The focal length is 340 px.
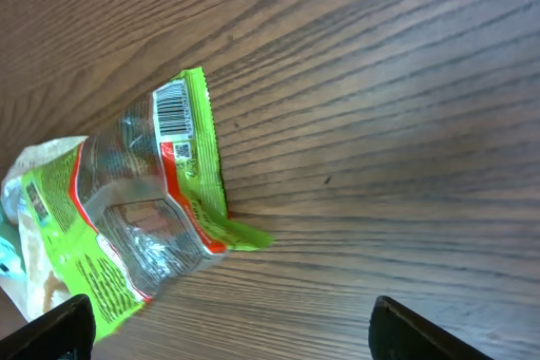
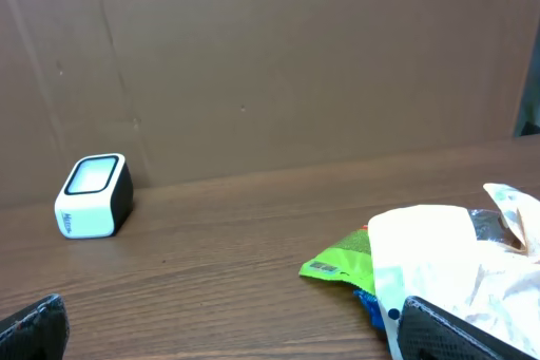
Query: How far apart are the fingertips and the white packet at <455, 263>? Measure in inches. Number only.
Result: 8.2
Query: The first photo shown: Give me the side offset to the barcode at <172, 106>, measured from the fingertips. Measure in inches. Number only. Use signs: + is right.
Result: -1.4
